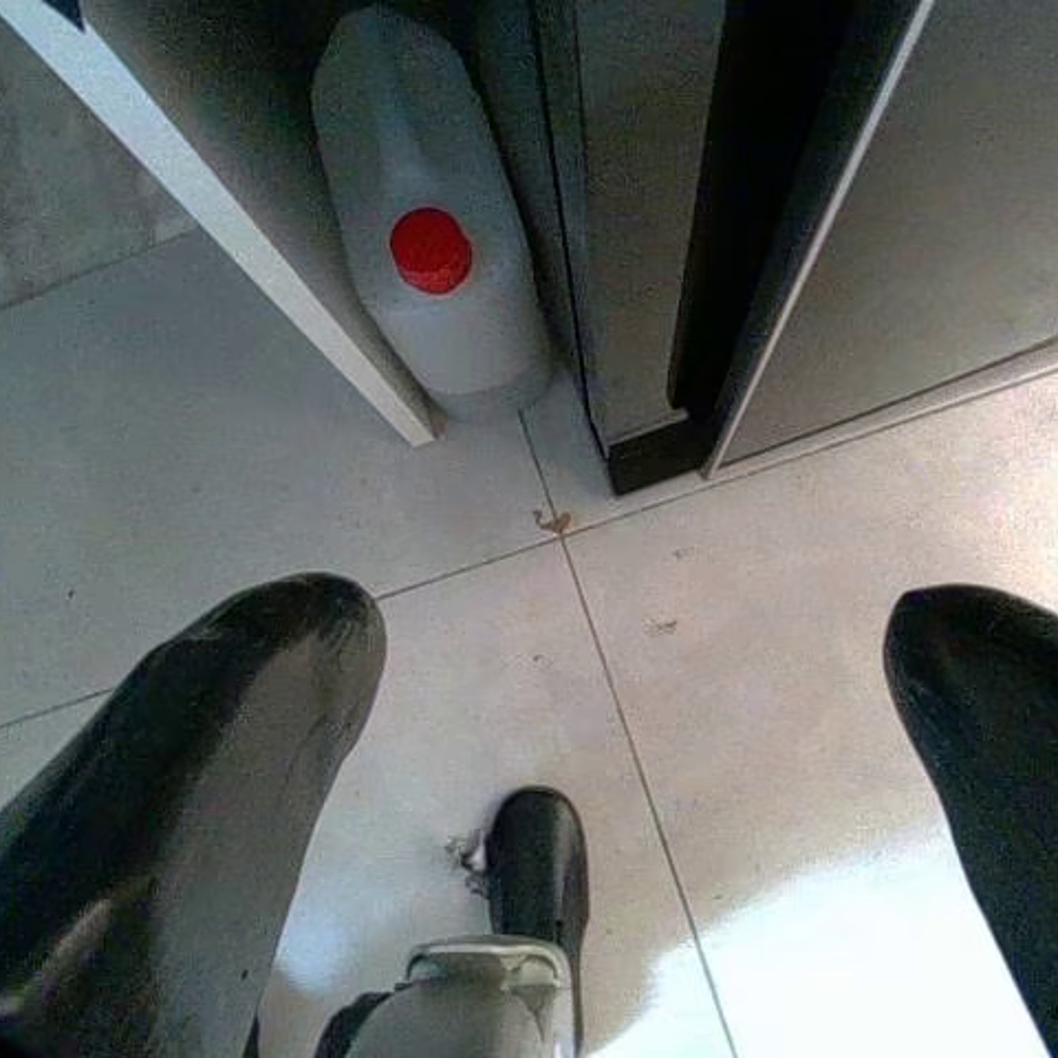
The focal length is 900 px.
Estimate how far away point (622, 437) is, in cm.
60.9
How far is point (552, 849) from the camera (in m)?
0.61
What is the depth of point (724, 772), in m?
0.66
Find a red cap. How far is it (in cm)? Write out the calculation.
Pixel: (433, 247)
Edges: (406, 213), (456, 288)
Size in pixels = sqrt((456 - 406)^2 + (288 - 213)^2) = 90 px
Real size ≈ 4.9 cm
Distance from the camera = focal length * real size / size in pixels = 900 * 4.9 / 90 = 49.0 cm
